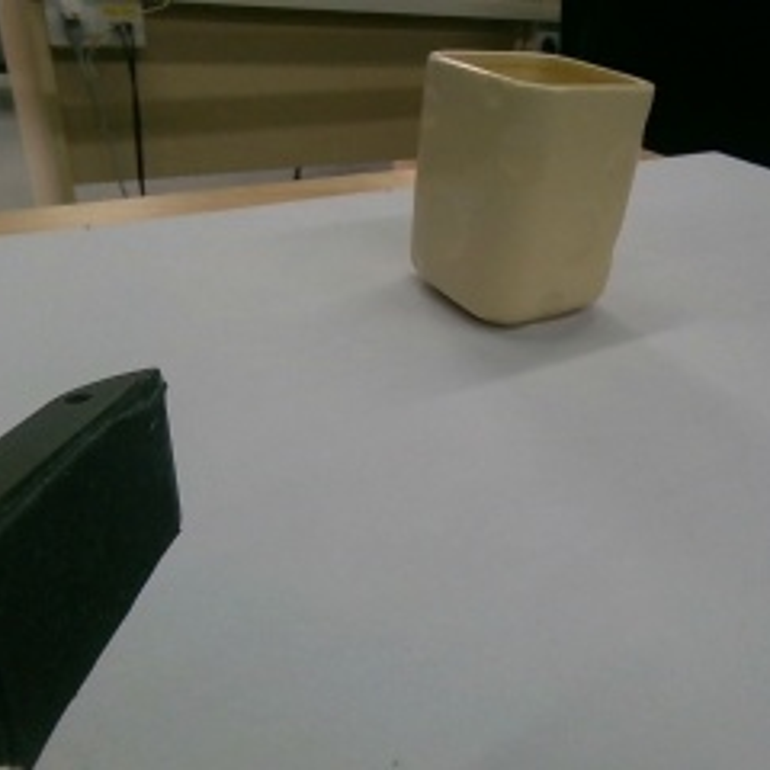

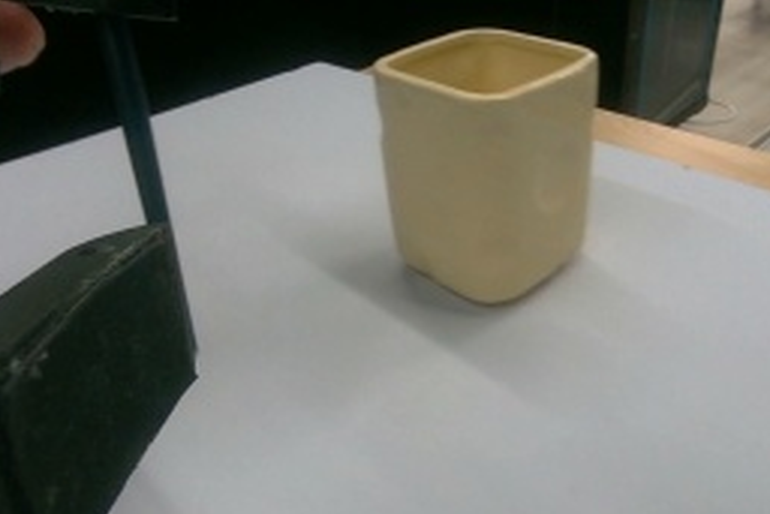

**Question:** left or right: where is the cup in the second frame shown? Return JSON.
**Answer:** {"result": "right"}

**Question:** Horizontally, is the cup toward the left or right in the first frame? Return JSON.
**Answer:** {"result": "right"}

